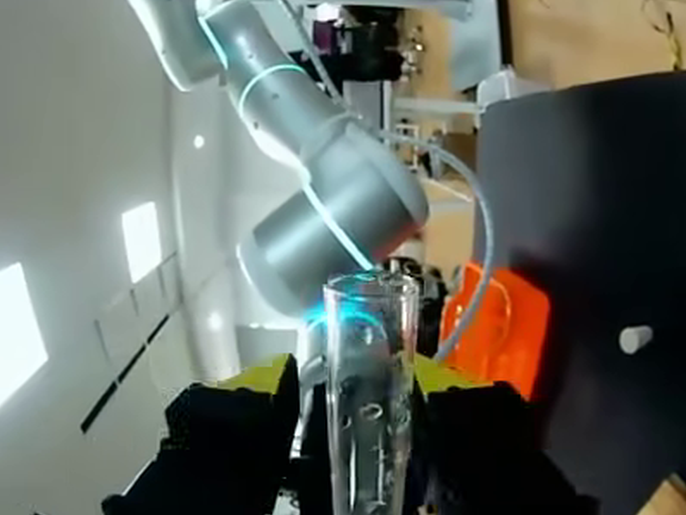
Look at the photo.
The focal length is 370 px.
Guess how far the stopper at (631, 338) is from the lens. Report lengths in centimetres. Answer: 22.5 centimetres
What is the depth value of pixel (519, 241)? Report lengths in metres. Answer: 0.466 metres
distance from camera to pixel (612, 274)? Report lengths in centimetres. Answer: 27.9 centimetres
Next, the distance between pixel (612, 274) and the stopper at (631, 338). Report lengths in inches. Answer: 3.0 inches
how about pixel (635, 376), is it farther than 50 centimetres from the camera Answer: nope
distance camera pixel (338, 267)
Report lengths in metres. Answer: 0.326 metres
